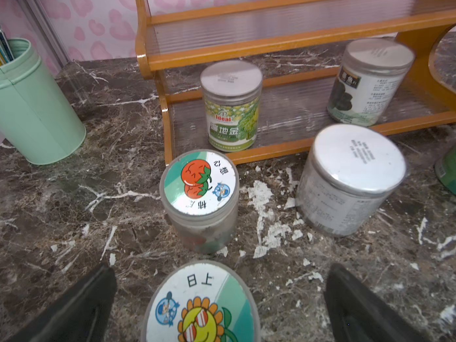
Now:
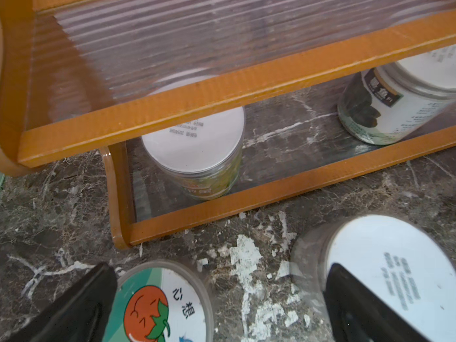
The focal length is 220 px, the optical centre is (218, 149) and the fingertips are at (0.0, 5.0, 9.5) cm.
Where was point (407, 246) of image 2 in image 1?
[366, 137]
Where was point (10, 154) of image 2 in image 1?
[147, 59]
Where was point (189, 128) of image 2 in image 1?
[229, 79]
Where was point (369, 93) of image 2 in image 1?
[343, 83]
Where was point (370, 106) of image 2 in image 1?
[345, 93]
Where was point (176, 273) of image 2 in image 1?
[217, 154]
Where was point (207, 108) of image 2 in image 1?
[244, 49]
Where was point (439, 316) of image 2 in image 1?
[387, 167]
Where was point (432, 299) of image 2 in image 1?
[383, 159]
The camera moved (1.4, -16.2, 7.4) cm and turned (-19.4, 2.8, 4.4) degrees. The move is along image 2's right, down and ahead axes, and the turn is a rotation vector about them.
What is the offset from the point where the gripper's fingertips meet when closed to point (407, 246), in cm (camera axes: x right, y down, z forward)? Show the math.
Same point in image 1: (366, 137)
Lens distortion: small
With the camera's turn undone = (366, 137) rotated by (19.4, -2.8, -4.4) degrees = (359, 47)
Disparity in y = 47 - 246 = -199 px
Pixels from centre = 47 - 149 = -102 px
Depth = (focal length * move down - pixels from centre * move ahead) / disparity = (220 * (-16.2) - (-102) * 7.4) / (-199) = (-3564 - (-754.8)) / (-199) = -2809.2 / (-199) = 14.1 cm
Right of the camera: about 12.2 cm
Down from the camera: about 5.8 cm
Offset = (right, down, depth) - fingertips = (12.2, 5.8, 14.1) - (0.0, 5.0, 9.5) = (12.2, 0.8, 4.6) cm
Between the fingers? no
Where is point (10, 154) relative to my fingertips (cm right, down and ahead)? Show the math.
Same point in image 1: (147, 59)
Lens distortion: small
With the camera's turn undone = (147, 59) rotated by (19.4, -2.8, -4.4) degrees = (105, -41)
Disparity in y = -41 - 154 = -195 px
Pixels from centre = -41 - 149 = -190 px
Depth = (focal length * move down - pixels from centre * move ahead) / disparity = (220 * (-16.2) - (-190) * 7.4) / (-195) = (-3564 - (-1406)) / (-195) = -2158 / (-195) = 11.1 cm
Right of the camera = (x - centre x) * depth / focal length = (10 - 218) * 11.1 / 220 = -10.5 cm
Down from the camera = (y - centre y) * depth / focal length = (154 - 149) * 11.1 / 220 = 0.3 cm
Offset = (right, down, depth) - fingertips = (-10.5, 0.3, 11.1) - (0.0, 5.0, 9.5) = (-10.5, -4.7, 1.6) cm
Between the fingers? no
